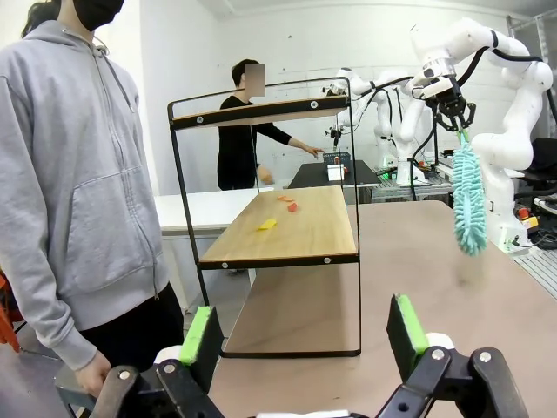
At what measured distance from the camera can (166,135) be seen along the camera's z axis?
2.09 m

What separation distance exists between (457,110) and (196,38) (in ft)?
9.02

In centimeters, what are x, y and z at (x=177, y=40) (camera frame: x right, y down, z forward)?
(-83.9, -144.1, 225.6)

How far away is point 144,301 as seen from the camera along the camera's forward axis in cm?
62.4

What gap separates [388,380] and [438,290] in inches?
10.00

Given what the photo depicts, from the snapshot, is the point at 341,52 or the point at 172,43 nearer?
the point at 172,43

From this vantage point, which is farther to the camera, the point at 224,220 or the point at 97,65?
the point at 224,220

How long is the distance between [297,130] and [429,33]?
9.751 feet

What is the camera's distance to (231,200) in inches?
56.69

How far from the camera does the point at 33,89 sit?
0.36m

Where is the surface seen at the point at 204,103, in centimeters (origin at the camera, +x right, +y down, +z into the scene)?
(-70.1, -105.0, 281.2)

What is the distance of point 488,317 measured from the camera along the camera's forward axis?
0.42 metres

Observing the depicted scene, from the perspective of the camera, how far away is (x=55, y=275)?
432 mm

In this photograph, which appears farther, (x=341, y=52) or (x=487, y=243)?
(x=341, y=52)

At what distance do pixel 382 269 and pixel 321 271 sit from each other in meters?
0.13

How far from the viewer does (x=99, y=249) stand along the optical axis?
49.1 cm

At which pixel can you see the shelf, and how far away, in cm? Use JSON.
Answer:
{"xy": [296, 228], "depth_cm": 47.2}

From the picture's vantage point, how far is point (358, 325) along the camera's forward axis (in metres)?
0.48
